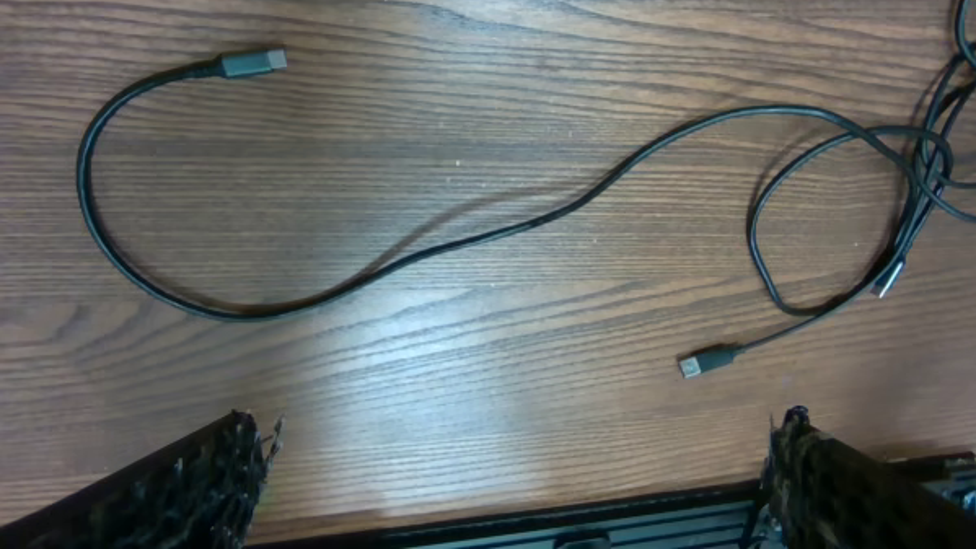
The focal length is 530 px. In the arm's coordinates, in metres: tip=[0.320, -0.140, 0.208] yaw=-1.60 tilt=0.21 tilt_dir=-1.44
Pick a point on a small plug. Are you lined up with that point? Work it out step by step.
Small plug: pixel (711, 359)
Going straight down, the gripper lands at: (438, 157)
Offset right in the picture ≈ 0.188 m
Offset up in the picture ≈ -0.155 m
Picture right, in the arm's axes = (cos(yaw), sin(yaw)) = (cos(-1.60), sin(-1.60)) = (-0.029, -1.000)
Picture up, in the arm's axes = (-sin(yaw), cos(yaw)) = (1.000, -0.029)
Move = offset right × picture right + offset up × picture up = 0.188 × (-0.029, -1.000) + (-0.155) × (1.000, -0.029) = (-0.160, -0.184) m
Goal = tip + move = (0.320, -0.140) + (-0.160, -0.184) = (0.160, -0.324) m
Distance to move = √((-0.160)² + (-0.184)²) = 0.244 m
Lined up (within 0.02 m)? 0.244 ≥ 0.02, so no
